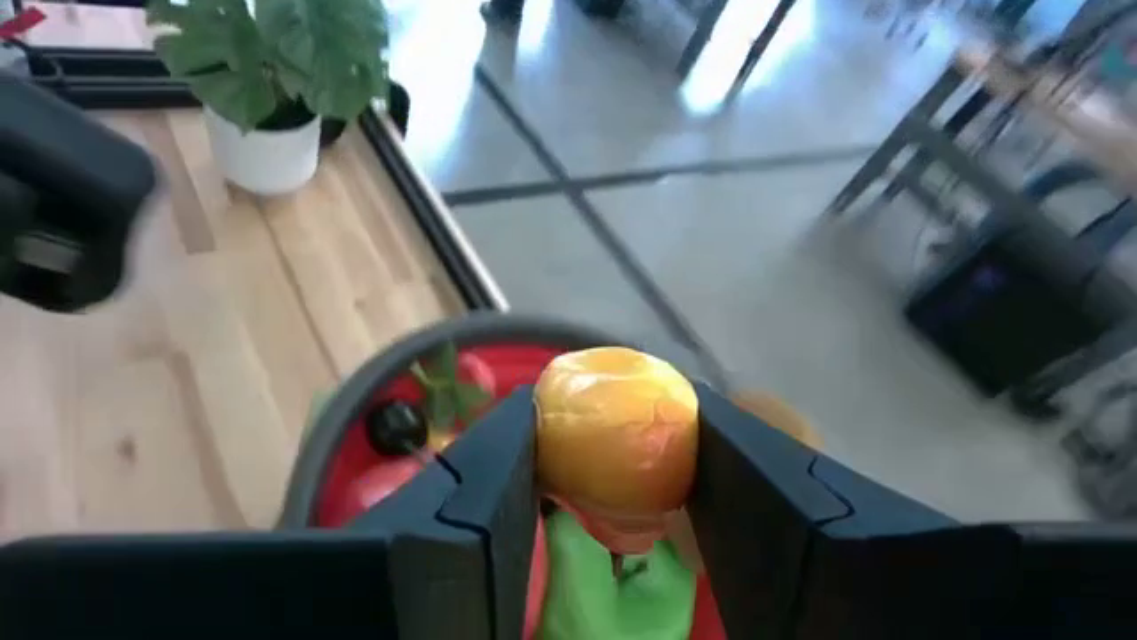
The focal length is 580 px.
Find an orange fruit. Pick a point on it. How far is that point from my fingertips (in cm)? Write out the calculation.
Where the fingertips would meet: pixel (622, 415), depth ~ 10.9 cm
Orange fruit: pixel (617, 402), depth ~ 9.0 cm
Ahead = object depth - fingertip depth = 9.0 - 10.9 = -1.9 cm
Right of the fingertips ~ -0.3 cm
Down from the fingertips ~ -0.5 cm
Distance = sqrt(ahead**2 + right**2 + down**2) = sqrt((-1.9)**2 + (-0.3)**2 + (-0.5)**2) = 2.0 cm
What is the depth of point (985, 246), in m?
2.102
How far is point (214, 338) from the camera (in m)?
0.448
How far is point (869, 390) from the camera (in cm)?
204.2
